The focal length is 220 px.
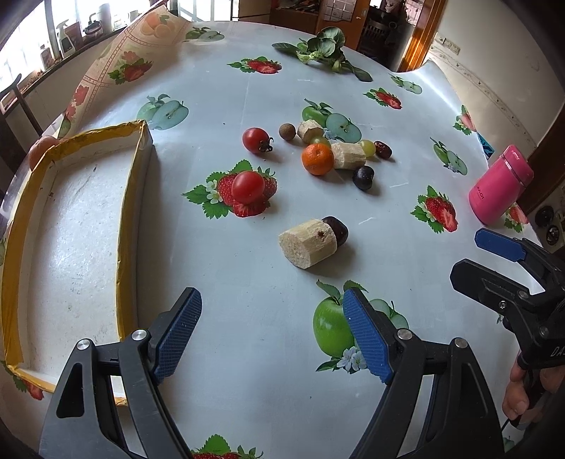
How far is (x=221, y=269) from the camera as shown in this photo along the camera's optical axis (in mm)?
179

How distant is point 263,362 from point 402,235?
18.7cm

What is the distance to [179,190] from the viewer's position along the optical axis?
0.212 metres

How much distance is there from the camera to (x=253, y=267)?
0.181 metres

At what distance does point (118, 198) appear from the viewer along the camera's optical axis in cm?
19.6

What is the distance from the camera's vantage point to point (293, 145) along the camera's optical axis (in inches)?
10.14

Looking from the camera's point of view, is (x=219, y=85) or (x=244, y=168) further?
(x=219, y=85)

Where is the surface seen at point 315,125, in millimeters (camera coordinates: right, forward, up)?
(53, 240, 129)

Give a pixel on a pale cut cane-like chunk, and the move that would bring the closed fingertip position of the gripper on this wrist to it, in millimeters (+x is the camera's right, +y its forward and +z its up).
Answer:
(308,244), offset (27, 25, 26)

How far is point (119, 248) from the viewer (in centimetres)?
13.6

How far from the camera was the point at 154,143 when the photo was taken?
242 millimetres

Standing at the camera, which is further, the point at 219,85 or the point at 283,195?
the point at 219,85

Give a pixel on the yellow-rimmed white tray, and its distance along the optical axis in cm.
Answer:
(132,198), 17.2 cm

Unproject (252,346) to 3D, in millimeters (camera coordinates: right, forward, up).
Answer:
(-15, 148, -87)

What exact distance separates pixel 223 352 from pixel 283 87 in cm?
36.0

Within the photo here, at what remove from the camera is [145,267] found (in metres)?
0.171

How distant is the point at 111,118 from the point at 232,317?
366 millimetres

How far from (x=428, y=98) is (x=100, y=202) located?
27.60 inches

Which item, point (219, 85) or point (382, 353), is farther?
point (219, 85)
